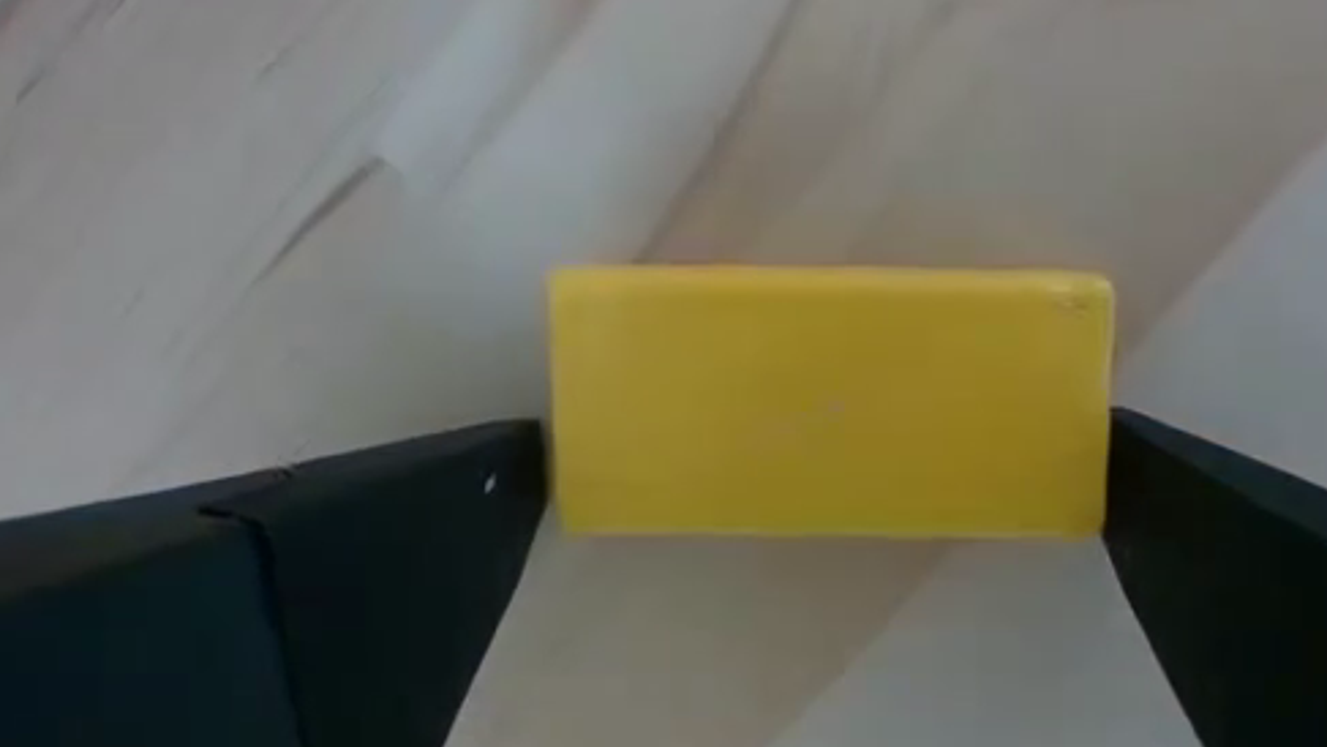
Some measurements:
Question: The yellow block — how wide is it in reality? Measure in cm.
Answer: 2.6 cm.

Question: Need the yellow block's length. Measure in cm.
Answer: 5.3 cm.

